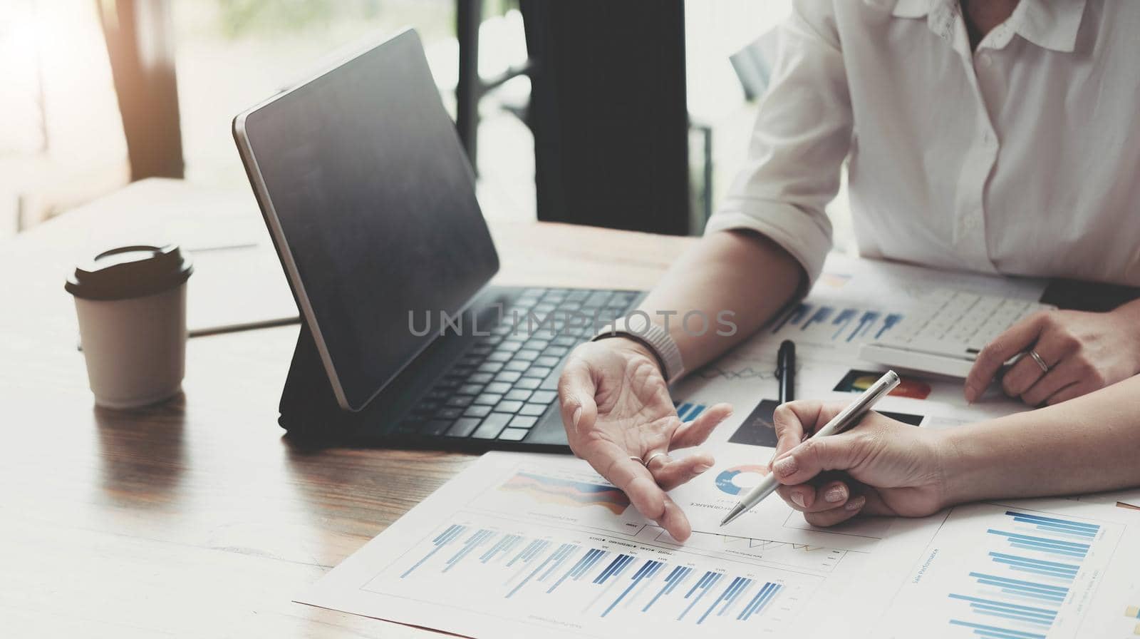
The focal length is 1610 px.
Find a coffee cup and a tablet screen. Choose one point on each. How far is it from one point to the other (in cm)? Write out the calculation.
Coffee cup: at (132, 323), depth ≈ 108.4 cm
Tablet screen: at (372, 209), depth ≈ 109.5 cm
Gap across the image ≈ 17.8 cm
Depth gap = 109.5 - 108.4 = 1.1 cm
Total distance = sqrt(gap across the image^2 + depth gap^2) = sqrt(17.8^2 + 1.1^2) = 17.8 cm
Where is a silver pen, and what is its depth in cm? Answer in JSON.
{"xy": [826, 431], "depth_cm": 92.9}
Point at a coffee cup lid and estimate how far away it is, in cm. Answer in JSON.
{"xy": [130, 273], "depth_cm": 107.3}
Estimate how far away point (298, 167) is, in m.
1.03
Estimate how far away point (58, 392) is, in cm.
112.6
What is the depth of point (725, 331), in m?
1.15
